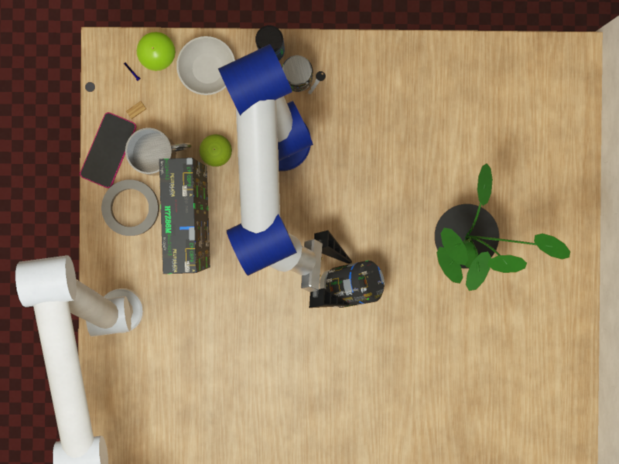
Along the camera's viewing axis, the bowl at (203, 65) is 2.22 m out.
Along the camera's viewing axis, point (107, 172) is 2.21 m out.
Along the camera's viewing axis, the jar at (298, 73) is 2.12 m out.
Along the camera's viewing axis, point (354, 292) is 2.09 m out.
